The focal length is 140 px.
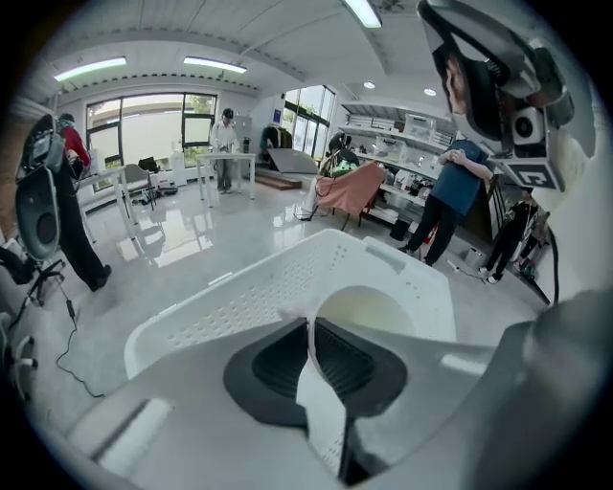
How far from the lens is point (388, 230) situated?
2.210m

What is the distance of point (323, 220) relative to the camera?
2.087 meters

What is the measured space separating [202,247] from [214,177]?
3.499 metres

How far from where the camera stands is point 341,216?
7.695 feet

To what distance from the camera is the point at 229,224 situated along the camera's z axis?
1.597 m

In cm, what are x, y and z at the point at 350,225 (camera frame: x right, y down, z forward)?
(59.4, -32.5, 210.6)

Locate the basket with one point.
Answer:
(236, 297)

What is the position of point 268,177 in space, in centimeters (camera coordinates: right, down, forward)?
(-117.8, -197.5, 378.1)

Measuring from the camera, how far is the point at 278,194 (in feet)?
9.472

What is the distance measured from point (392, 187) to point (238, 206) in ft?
8.012

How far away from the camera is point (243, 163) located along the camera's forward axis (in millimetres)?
3927

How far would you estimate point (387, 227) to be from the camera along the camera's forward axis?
90.80 inches

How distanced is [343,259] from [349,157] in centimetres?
148.9

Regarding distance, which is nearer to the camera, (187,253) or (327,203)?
(187,253)

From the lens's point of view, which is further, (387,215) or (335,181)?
(387,215)

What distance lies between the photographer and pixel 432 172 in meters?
1.511

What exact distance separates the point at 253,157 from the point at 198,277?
77.70 inches

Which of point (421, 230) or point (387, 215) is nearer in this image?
point (421, 230)
